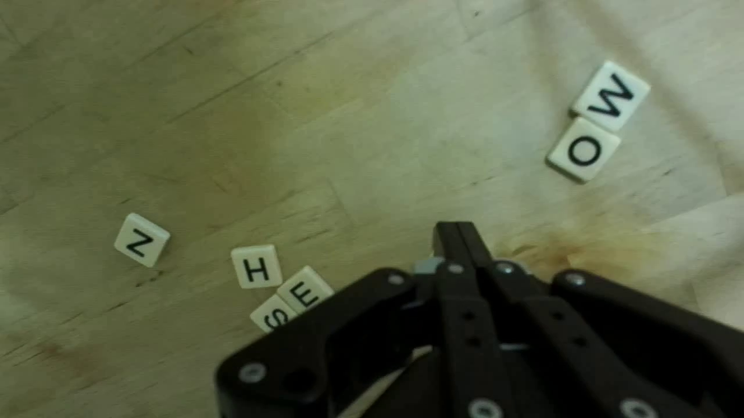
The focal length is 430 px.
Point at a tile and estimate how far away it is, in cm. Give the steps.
Position in the image: (143, 237)
Opposite edges: (121, 229), (162, 251)
Size in pixels = √((162 − 121)² + (251 − 229)²) = 47 px
Physical size ≈ 1.9 cm
Depth = focal length × physical size / size in pixels = 430 × 1.9 / 47 = 17.4 cm
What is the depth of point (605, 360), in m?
0.08
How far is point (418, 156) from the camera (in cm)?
16.4
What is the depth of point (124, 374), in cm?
21.8
